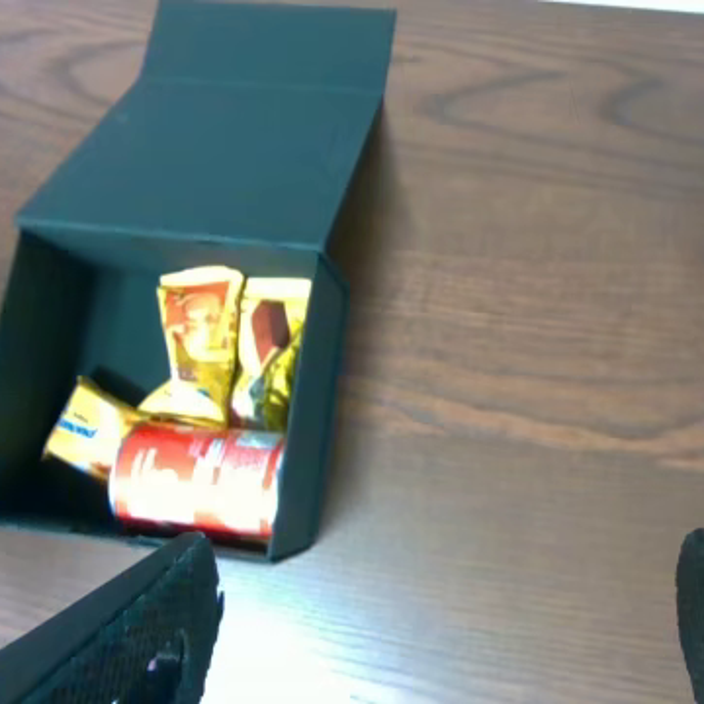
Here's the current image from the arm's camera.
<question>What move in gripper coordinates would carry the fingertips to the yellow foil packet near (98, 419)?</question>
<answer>Shift 9.0 inches to the left, 5.8 inches down and 11.5 inches forward.</answer>
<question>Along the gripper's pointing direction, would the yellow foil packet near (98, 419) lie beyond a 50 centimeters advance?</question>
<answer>Nope.</answer>
